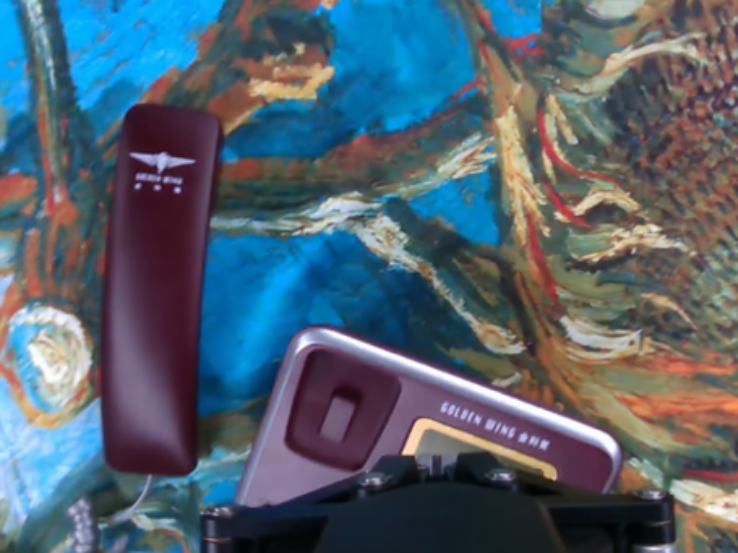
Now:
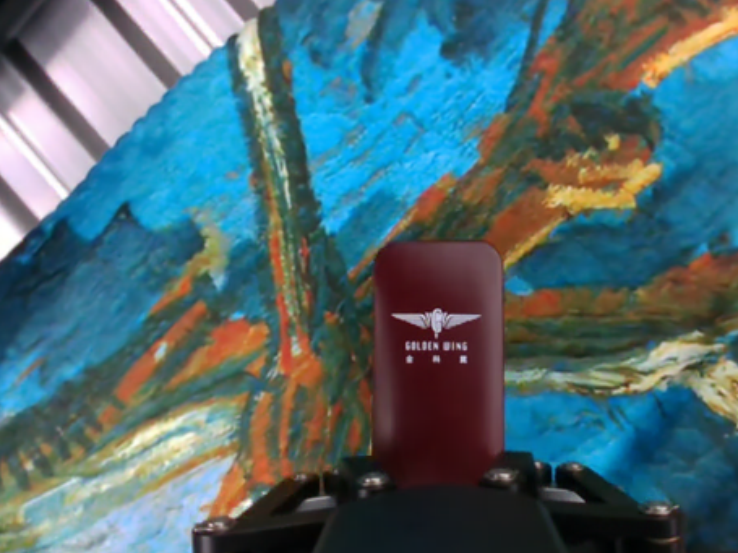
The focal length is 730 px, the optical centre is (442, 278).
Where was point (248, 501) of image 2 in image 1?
[23, 310]
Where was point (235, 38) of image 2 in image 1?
out of view
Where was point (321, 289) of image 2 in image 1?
[77, 152]
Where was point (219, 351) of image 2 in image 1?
[1, 196]
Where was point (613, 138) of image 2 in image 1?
[300, 46]
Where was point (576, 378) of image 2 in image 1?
[269, 225]
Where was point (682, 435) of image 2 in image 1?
[350, 270]
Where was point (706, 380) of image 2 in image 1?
[368, 230]
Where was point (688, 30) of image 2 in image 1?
out of view
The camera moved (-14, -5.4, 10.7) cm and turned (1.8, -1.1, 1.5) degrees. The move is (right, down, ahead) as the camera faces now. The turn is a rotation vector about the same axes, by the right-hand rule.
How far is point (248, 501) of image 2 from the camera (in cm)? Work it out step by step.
Same point in image 1: (23, 310)
Lens distortion: small
Corrected for the turn = (23, 310) rotated by (-1.8, 1.1, -1.5) degrees = (42, 343)
Parallax in x = 42 - 248 = -206 px
Pixels from centre = 42 - 442 = -400 px
Depth = (focal length × move right - pixels from centre × move ahead) / parallax = (730 × (-14) - (-400) × 10.7) / (-206) = (-10220 - (-4280)) / (-206) = -5940 / (-206) = 28.8 cm
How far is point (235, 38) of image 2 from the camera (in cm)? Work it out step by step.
Same point in image 1: out of view, so can't triangulate
Estimated depth ≈ 28.2 cm
